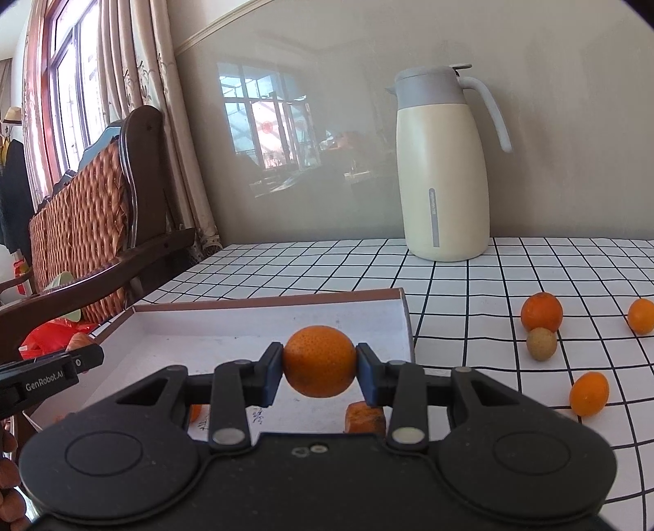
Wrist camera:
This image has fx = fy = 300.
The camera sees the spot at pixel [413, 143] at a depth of 36 centimeters.
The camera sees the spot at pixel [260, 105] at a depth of 56 centimeters.
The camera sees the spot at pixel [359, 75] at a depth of 46 centimeters.
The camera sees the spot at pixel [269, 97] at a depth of 54 centimeters.
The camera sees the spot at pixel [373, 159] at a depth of 52 centimeters.
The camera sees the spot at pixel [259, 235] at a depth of 70 centimeters.
